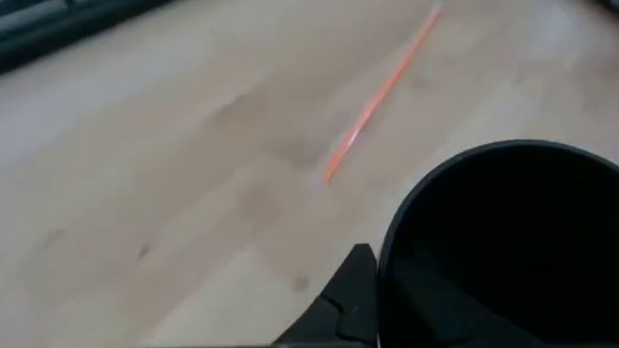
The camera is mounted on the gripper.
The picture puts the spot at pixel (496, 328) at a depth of 6.0cm.
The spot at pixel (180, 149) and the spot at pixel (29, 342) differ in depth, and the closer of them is the spot at pixel (29, 342).
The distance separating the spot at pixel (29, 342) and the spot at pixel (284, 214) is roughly 15.7cm.
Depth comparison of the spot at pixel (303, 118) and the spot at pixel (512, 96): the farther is the spot at pixel (512, 96).
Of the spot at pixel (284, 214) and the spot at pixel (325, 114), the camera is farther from the spot at pixel (325, 114).
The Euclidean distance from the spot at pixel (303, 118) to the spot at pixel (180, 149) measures 9.6cm.
